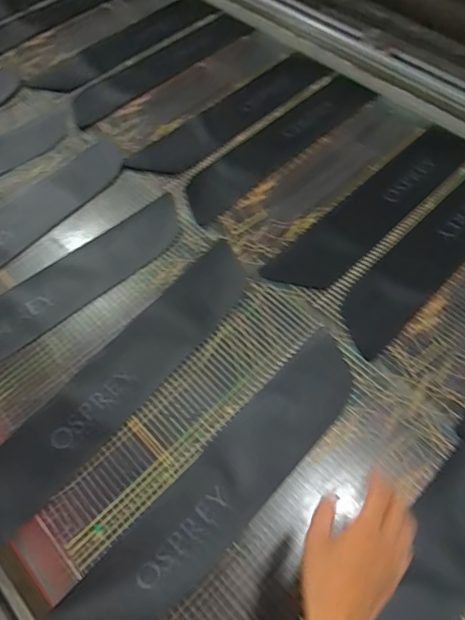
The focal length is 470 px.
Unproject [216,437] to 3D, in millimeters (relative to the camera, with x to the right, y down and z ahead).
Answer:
(-23, 182, 674)

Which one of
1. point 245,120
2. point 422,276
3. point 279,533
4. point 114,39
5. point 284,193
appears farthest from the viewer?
point 114,39

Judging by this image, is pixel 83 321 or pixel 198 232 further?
pixel 198 232

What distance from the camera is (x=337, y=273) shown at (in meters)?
0.829

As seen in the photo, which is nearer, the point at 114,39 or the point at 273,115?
the point at 273,115

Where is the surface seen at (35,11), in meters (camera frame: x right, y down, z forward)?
(-0.525, -0.797, 1.259)

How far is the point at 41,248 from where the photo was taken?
2.791 ft

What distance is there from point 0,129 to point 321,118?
70.4cm

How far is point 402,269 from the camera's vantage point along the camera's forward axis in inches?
32.39

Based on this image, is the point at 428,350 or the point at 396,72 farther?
the point at 396,72

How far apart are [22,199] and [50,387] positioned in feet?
1.301

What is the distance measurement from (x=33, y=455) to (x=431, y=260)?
2.342 feet

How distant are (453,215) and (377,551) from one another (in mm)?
672

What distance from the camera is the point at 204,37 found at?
1.232 m

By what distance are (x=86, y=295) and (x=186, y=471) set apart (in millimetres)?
343

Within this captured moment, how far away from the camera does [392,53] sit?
1.164 m

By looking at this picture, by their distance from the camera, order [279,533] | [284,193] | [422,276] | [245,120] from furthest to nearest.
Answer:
1. [245,120]
2. [284,193]
3. [422,276]
4. [279,533]

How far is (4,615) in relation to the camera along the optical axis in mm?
575

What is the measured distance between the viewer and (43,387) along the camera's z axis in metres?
0.720

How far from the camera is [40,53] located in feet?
3.904

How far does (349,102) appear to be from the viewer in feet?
3.510

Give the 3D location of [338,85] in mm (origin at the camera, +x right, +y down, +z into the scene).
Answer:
(250, -528, 1111)

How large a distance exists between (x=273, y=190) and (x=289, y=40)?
1.726 feet
